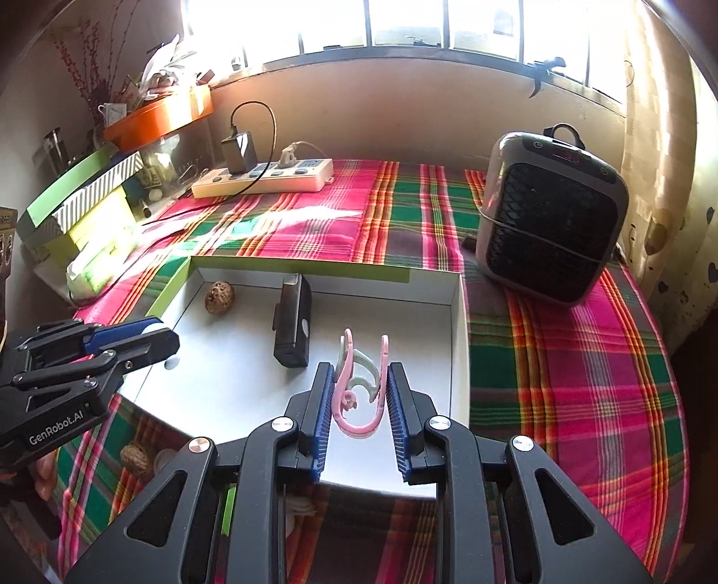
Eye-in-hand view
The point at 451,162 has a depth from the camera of 46 cm.
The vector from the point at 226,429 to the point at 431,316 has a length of 17 cm.
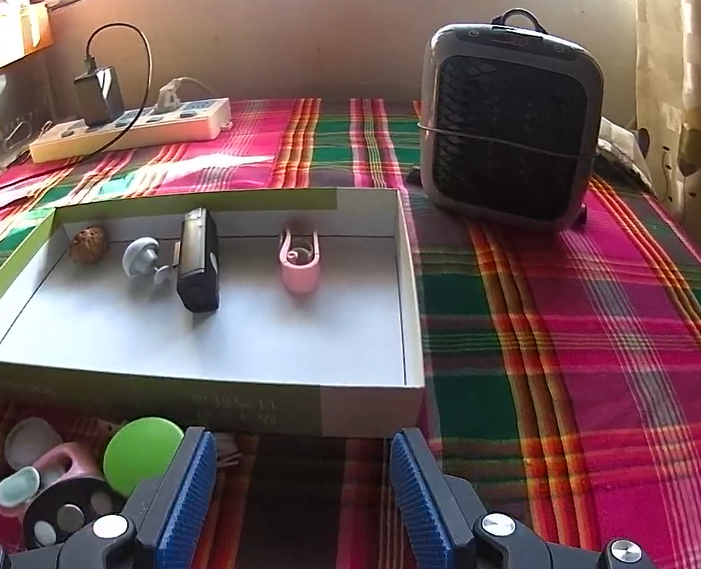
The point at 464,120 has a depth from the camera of 26 cm.
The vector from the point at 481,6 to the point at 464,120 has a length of 37 cm.
